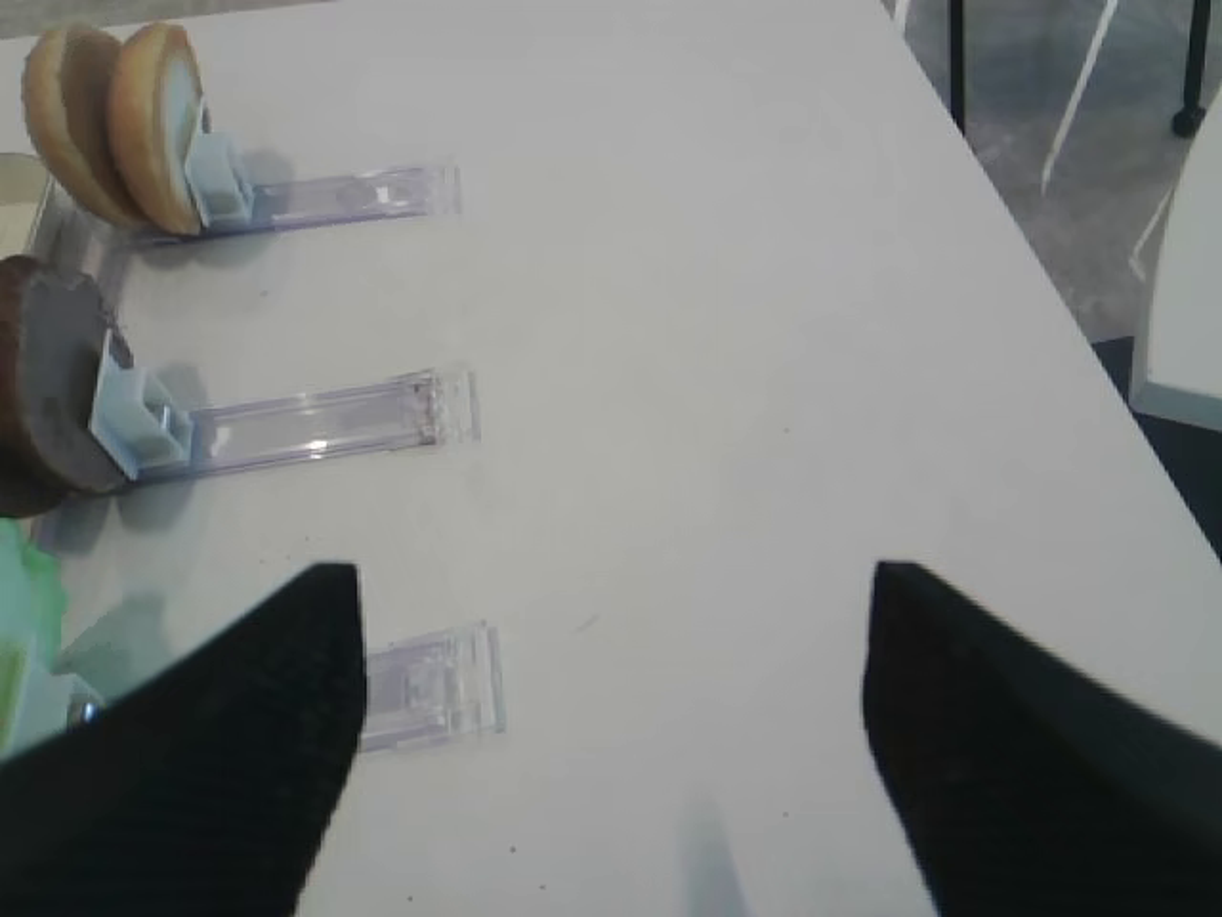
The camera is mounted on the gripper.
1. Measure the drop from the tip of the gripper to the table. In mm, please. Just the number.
199
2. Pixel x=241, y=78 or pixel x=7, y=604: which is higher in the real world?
pixel x=7, y=604
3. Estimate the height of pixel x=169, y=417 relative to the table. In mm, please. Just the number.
19
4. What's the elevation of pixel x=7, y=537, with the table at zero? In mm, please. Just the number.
66
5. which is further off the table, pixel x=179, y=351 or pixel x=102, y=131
pixel x=102, y=131
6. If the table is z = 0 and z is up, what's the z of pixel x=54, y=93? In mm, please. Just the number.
95
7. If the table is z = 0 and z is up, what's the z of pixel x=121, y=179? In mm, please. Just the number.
51
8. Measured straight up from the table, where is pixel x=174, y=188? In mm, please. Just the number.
47
